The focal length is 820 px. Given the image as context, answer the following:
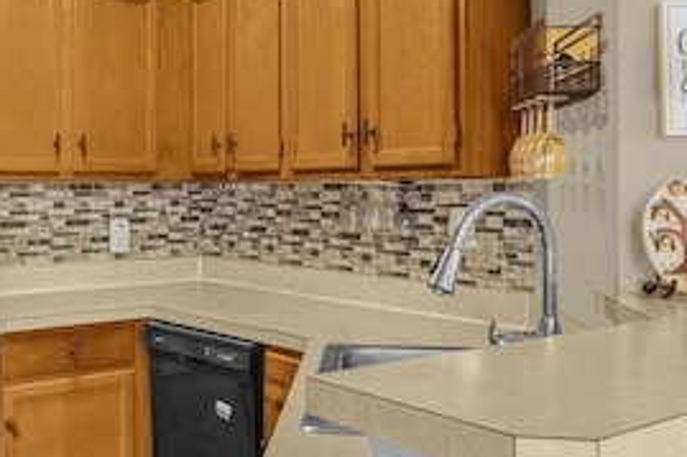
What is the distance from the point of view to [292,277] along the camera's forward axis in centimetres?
338

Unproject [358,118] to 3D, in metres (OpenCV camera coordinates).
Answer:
(0.04, -0.36, 2.70)

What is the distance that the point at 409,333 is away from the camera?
8.63 feet

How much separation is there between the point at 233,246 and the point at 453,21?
1665mm

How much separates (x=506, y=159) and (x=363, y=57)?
22.4 inches

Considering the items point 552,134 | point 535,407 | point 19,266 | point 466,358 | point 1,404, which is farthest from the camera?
point 19,266

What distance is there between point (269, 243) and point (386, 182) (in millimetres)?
713

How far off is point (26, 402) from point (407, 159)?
58.6 inches

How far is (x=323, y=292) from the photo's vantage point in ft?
10.7

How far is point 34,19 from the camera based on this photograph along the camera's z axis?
2939 mm

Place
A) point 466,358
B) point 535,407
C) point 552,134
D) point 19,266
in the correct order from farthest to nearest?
point 19,266 → point 552,134 → point 466,358 → point 535,407

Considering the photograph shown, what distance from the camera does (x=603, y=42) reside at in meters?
1.81

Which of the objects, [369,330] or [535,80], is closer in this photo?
[535,80]

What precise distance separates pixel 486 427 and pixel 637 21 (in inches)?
51.6

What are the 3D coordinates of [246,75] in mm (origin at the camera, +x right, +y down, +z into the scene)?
(-378, -589, 3106)

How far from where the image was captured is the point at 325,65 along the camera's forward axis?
9.17 feet

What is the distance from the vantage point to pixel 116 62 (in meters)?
3.20

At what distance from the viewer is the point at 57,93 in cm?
302

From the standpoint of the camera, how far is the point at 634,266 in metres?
1.74

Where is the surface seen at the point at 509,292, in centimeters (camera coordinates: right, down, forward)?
(49, 19, 262)

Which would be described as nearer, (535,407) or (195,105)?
(535,407)

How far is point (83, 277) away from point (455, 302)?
160cm

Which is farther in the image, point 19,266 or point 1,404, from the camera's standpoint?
point 19,266
